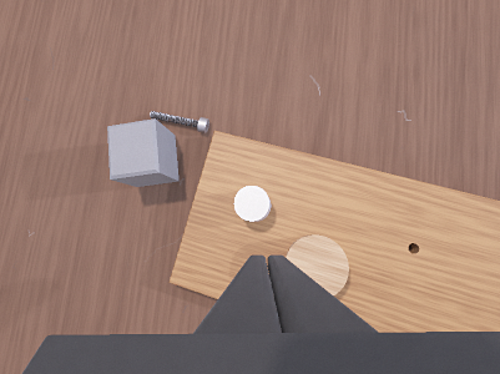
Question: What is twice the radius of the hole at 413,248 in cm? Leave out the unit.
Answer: 0.4

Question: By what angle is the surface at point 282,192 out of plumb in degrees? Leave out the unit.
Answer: 90

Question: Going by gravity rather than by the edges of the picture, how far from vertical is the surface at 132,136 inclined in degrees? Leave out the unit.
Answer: 90

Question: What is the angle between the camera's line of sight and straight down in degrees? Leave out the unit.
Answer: 8

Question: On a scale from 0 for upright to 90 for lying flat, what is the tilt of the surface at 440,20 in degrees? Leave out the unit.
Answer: 90

